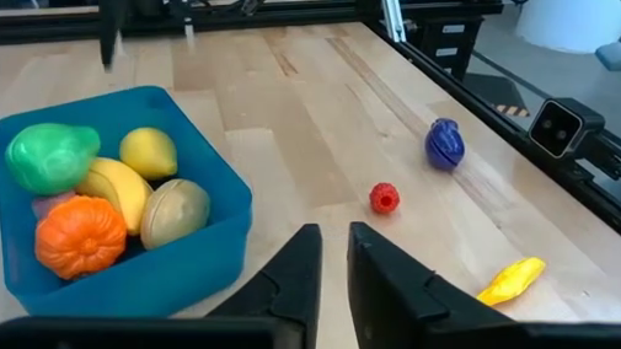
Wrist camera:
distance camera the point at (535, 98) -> Estimated at 251.9 cm.
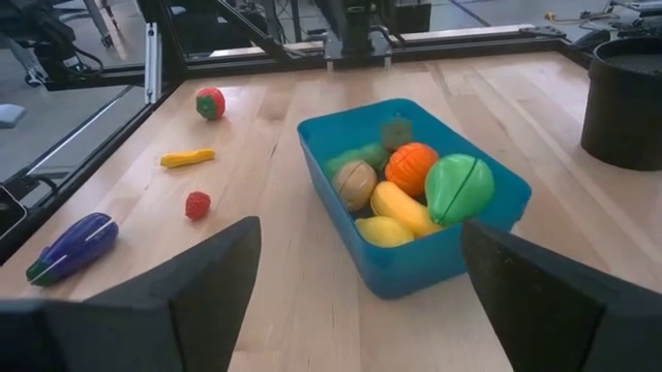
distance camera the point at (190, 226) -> Estimated at 33.8 cm.
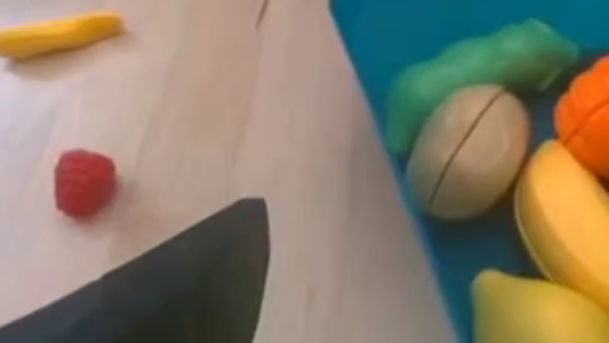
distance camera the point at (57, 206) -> Estimated at 28.3 cm.
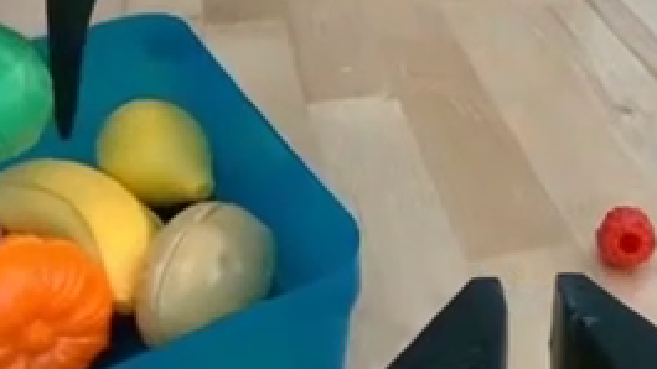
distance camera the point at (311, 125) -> Estimated at 39.6 cm.
